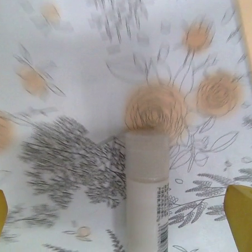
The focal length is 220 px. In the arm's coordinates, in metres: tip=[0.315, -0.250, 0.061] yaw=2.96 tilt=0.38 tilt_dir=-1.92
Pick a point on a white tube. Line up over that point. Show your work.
White tube: pixel (147, 191)
Spot straight below the gripper: (108, 166)
Gap right in the picture ≈ 0.022 m
Gap up in the picture ≈ -0.010 m
Picture right, in the arm's axes = (cos(yaw), sin(yaw)) = (cos(2.96), sin(2.96)) = (-0.984, 0.181)
Picture up, in the arm's axes = (-sin(yaw), cos(yaw)) = (-0.181, -0.984)
Move = gap right * picture right + gap up * picture up = 0.022 * (-0.984, 0.181) + (-0.010) * (-0.181, -0.984) = (-0.020, 0.014) m
Target = tip + move = (0.315, -0.250) + (-0.020, 0.014) = (0.295, -0.236) m
Length of the move = sqrt((-0.020)^2 + 0.014^2) = 0.024 m
Lined up before the move (within 0.02 m)? 0.024 >= 0.02, so no
